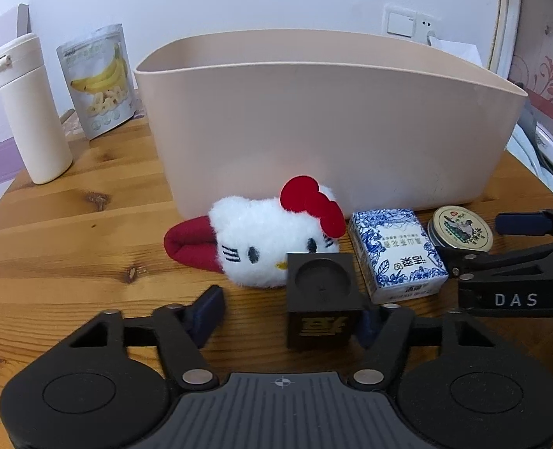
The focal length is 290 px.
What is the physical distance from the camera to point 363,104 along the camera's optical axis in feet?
0.433

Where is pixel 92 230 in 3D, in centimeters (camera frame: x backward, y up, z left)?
(-20.9, -0.5, 15.4)

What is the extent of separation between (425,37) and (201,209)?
0.693m

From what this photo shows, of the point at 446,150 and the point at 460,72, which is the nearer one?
the point at 446,150

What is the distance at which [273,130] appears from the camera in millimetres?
139

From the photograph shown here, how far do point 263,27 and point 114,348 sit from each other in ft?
1.968

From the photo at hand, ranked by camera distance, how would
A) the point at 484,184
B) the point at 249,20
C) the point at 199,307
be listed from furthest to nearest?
the point at 249,20
the point at 484,184
the point at 199,307

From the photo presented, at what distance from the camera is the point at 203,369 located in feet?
0.212

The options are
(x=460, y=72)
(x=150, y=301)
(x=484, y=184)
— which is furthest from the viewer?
(x=460, y=72)

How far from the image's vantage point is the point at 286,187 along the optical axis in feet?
0.491

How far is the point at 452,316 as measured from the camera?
0.084 meters

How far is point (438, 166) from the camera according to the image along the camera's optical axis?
0.173 m

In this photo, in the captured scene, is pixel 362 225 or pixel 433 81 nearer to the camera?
pixel 433 81

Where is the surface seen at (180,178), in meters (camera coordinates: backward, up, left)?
(-0.164, 0.027, 0.057)

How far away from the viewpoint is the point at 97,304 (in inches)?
6.24

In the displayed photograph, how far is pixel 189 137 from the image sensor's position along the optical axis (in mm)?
139

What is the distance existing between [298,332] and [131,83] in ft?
1.452

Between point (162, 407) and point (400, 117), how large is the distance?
0.527 ft

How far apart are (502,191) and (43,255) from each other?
45.6 cm

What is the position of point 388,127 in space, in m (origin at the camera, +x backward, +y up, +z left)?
(-0.144, 0.053, -0.061)

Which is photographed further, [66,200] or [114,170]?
[114,170]

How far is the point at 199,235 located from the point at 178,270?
0.098 ft

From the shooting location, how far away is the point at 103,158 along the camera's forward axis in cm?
29.6
